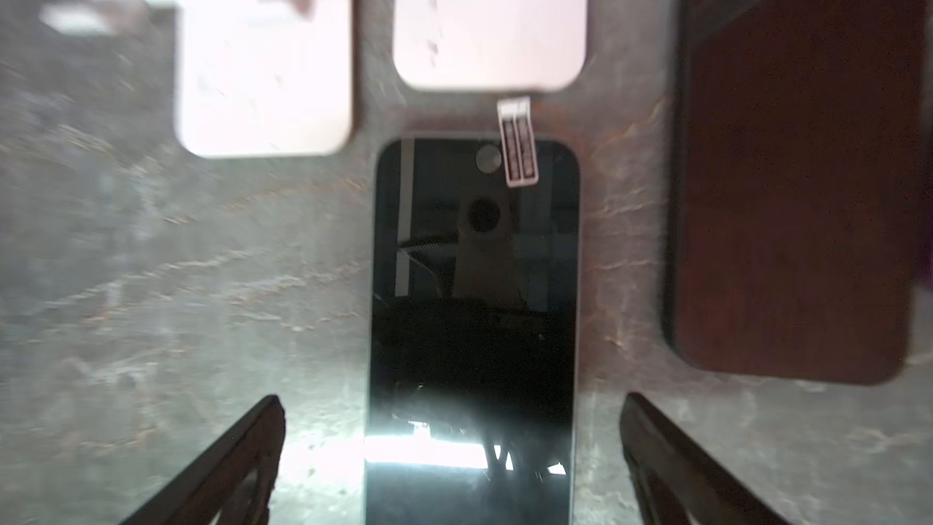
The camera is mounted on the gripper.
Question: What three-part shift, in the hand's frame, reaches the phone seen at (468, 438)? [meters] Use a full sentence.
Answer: Getting the fingertips onto the phone seen at (468, 438) requires moving 0.009 meters right, 0.032 meters down and 0.015 meters forward.

